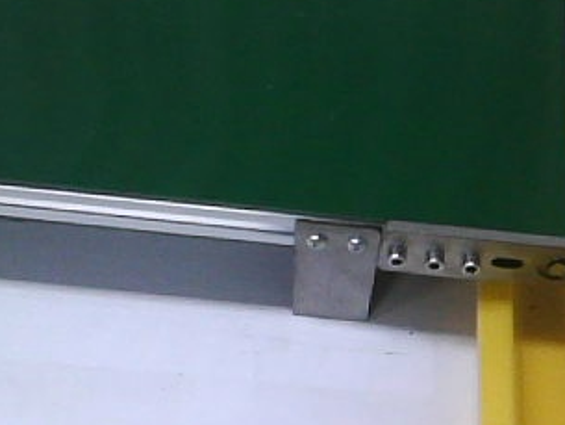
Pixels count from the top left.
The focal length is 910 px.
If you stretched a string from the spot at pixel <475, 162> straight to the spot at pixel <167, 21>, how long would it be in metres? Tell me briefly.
About 0.148 metres apart.
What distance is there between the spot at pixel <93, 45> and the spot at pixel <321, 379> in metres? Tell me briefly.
approx 0.172 metres
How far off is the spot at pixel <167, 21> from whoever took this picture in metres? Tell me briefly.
Looks like 0.406 metres.
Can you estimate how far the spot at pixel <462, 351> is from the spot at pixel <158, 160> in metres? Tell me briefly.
0.153 metres or so.
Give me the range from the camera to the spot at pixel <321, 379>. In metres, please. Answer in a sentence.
It's about 0.383 metres away.
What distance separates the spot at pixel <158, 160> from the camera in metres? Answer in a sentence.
It's 0.361 metres away.
